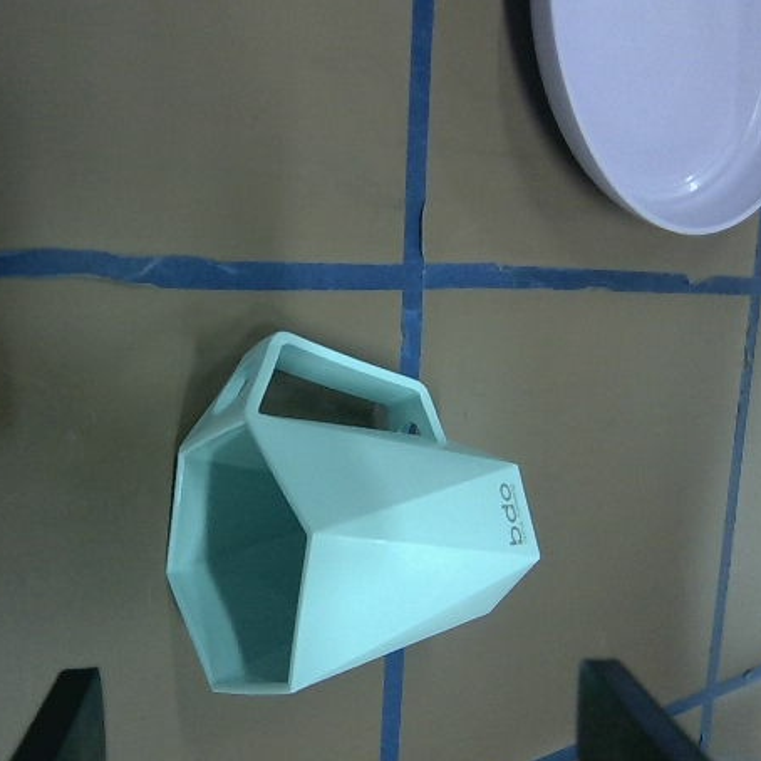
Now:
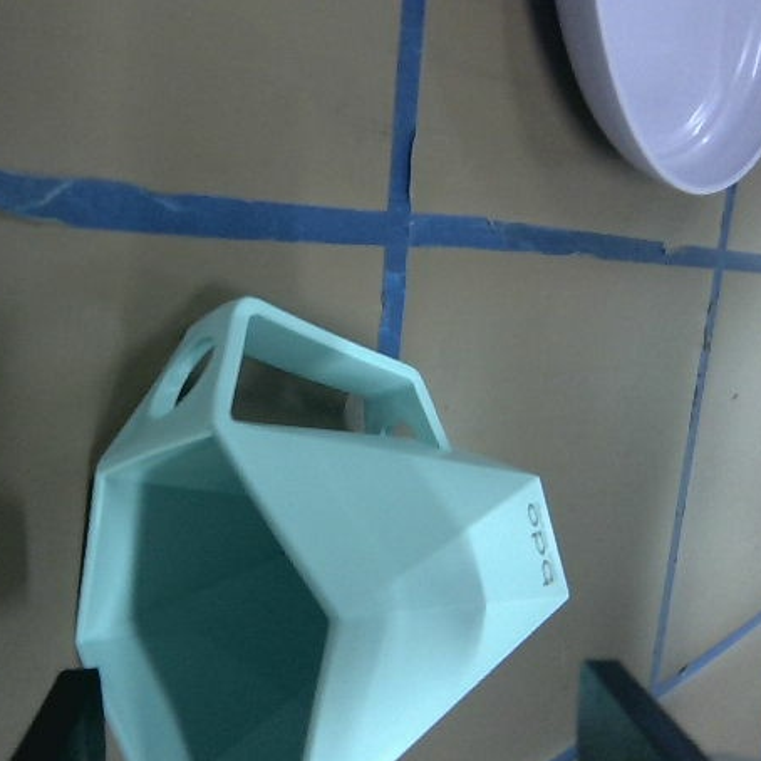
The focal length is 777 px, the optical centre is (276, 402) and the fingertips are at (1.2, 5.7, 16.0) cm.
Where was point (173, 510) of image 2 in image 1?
[230, 482]
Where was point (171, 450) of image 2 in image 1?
[222, 435]
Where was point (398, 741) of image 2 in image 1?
[371, 641]
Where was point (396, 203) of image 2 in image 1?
[411, 257]
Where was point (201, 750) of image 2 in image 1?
[251, 649]
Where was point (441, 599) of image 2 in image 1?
[402, 537]
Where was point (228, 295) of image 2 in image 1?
[272, 330]
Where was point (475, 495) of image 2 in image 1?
[444, 471]
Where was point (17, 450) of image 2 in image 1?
[126, 436]
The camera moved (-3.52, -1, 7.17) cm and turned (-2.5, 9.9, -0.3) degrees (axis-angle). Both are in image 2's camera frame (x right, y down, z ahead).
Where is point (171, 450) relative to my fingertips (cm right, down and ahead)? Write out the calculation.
Match in image 1: (222, 435)
Lens distortion: small
Corrected for the turn = (222, 435) rotated by (2.5, -9.9, 0.3) degrees = (84, 401)
Disparity in x = 84 - 171 = -87 px
Pixels from centre = 84 - 276 = -192 px
Depth = (focal length × move right - pixels from centre × move ahead) / disparity = (777 × (-3.52) - (-192) × 7.17) / (-87) = (-2735.04 - (-1376.64)) / (-87) = -1358.4 / (-87) = 15.6 cm
Right of the camera = (x - centre x) × depth / focal length = (171 - 276) × 15.6 / 777 = -2.1 cm
Down from the camera = (y - centre y) × depth / focal length = (450 - 402) × 15.6 / 777 = 1.0 cm
From the fingertips = (right, down, depth) - fingertips = (-2.1, 1.0, 15.6) - (1.2, 5.7, 16.0) = (-3.3, -4.7, -0.4) cm
Would closing now pinch that exact spot? no
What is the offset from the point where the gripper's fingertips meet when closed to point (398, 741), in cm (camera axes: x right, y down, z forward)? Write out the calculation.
Match in image 1: (371, 641)
Lens distortion: small
Corrected for the turn = (371, 641) rotated by (2.5, -9.9, 0.3) degrees = (235, 603)
Disparity in x = 235 - 398 = -163 px
Pixels from centre = 235 - 276 = -41 px
Depth = (focal length × move right - pixels from centre × move ahead) / disparity = (777 × (-3.52) - (-41) × 7.17) / (-163) = (-2735.04 - (-293.97)) / (-163) = -2441.07 / (-163) = 15.0 cm
Right of the camera = (x - centre x) × depth / focal length = (398 - 276) × 15.0 / 777 = 2.4 cm
Down from the camera = (y - centre y) × depth / focal length = (741 - 402) × 15.0 / 777 = 6.5 cm
From the fingertips = (right, down, depth) - fingertips = (2.4, 6.5, 15.0) - (1.2, 5.7, 16.0) = (1.2, 0.8, -1.0) cm
Would closing now pinch that exact spot? yes
